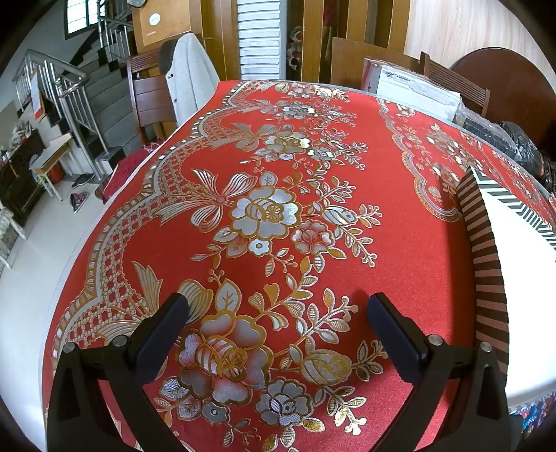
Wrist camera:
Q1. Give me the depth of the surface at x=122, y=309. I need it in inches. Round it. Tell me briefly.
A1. About 4 in from the camera.

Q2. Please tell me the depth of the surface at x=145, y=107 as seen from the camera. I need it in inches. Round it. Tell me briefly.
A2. About 30 in.

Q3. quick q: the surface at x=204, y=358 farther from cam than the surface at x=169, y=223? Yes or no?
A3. No.

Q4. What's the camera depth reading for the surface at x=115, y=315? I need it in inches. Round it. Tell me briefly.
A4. Estimated at 4 in.

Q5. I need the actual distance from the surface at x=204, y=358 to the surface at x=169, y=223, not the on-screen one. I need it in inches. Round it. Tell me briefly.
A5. They're about 4 in apart.

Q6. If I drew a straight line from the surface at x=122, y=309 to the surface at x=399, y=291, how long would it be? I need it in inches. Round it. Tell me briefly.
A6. It comes to 7 in.

